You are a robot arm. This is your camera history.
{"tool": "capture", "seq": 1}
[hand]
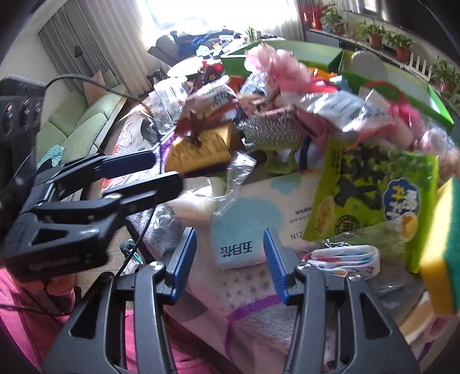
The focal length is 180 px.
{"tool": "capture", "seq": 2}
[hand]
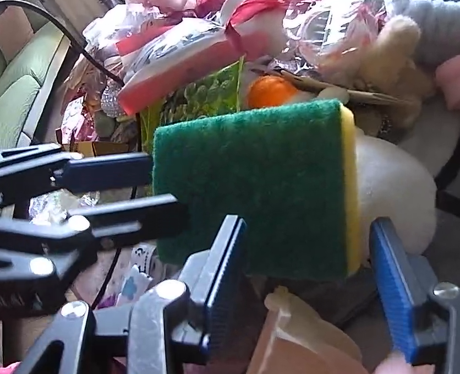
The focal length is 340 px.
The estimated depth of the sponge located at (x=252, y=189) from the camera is 0.130 meters.
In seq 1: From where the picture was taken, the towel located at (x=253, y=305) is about 0.137 meters away.
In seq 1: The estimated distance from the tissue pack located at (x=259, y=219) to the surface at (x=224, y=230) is 0.035 meters.
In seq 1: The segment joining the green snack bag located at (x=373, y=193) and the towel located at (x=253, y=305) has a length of 0.146 meters.
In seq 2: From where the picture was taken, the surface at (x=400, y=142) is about 0.196 meters away.
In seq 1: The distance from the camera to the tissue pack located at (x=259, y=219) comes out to 0.166 meters.
